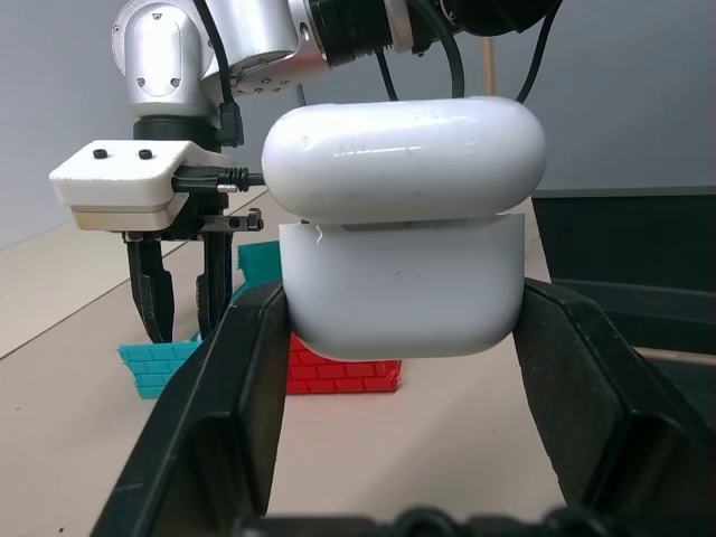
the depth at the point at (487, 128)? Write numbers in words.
Three inches

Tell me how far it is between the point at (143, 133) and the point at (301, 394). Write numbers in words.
Six inches

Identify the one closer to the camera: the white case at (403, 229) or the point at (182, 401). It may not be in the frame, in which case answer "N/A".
The point at (182, 401)

